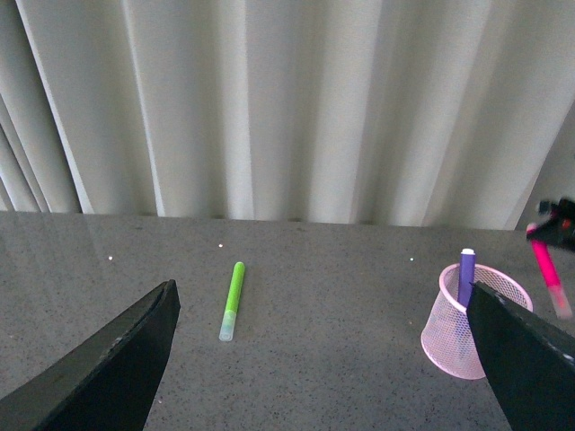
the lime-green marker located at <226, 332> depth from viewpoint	433 mm
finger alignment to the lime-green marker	81 mm left, 264 mm down
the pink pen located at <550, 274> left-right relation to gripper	right
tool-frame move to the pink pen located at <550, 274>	275 mm right, 172 mm down, 224 mm forward
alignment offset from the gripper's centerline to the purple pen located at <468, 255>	194 mm right, 164 mm down
